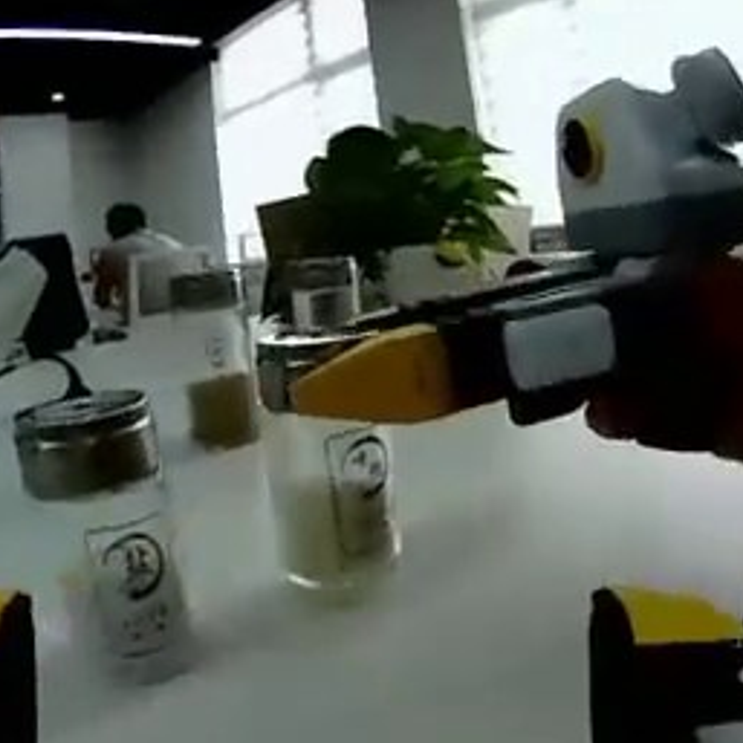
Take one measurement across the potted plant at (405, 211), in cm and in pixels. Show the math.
Actual span ~ 35.0 cm
Opposite edges: (307, 211), (495, 211)
Apparent span = 495 - 307 = 188 px
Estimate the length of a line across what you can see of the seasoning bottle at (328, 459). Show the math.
Actual span ~ 4.4 cm
Opposite edges: (266, 464), (393, 454)
Apparent span = sqrt((393 - 266)**2 + (464 - 454)**2) = 127 px
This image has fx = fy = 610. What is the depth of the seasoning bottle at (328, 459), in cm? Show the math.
Depth = focal length * actual span / apparent span = 610 * 4.4 / 127 = 21.1 cm
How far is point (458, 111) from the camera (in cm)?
275.1
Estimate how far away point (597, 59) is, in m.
2.19
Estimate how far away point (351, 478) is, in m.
0.20
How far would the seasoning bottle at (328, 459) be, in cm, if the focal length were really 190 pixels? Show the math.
Depth = focal length * actual span / apparent span = 190 * 4.4 / 127 = 6.6 cm
